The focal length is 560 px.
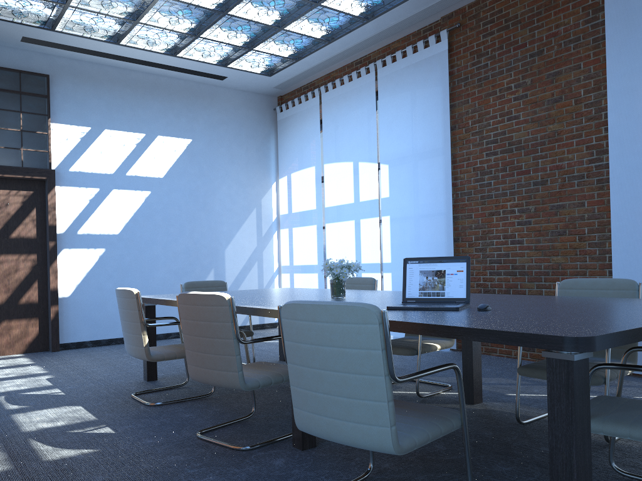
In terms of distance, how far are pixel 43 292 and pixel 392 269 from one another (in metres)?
4.68

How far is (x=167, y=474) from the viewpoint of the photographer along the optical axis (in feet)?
9.43

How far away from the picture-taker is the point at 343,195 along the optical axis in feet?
26.6

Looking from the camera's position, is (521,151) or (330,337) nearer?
(330,337)

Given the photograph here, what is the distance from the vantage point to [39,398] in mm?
4703

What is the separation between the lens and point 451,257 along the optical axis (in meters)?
3.15

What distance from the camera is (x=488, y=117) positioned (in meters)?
6.15

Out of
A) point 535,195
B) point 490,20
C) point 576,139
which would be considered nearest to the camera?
point 576,139

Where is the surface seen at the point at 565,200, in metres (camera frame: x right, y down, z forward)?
(2.40, -0.61, 5.45)

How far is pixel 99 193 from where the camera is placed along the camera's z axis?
7853 mm

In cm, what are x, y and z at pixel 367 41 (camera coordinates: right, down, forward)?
(61, -292, 730)

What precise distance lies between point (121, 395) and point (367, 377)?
11.0 feet

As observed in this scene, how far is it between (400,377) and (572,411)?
0.58m

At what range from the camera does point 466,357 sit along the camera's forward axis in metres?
4.14

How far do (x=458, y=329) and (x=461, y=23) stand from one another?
536cm

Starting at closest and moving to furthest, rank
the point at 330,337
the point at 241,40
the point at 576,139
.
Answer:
1. the point at 330,337
2. the point at 576,139
3. the point at 241,40

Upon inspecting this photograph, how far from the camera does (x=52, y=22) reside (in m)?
6.56

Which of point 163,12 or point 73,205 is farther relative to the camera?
point 73,205

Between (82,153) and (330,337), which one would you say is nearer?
(330,337)

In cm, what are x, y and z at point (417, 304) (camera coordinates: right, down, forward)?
(54, 23, 309)

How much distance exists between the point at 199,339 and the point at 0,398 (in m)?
2.56

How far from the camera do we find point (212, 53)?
25.1 feet

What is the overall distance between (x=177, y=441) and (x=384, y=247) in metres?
4.57
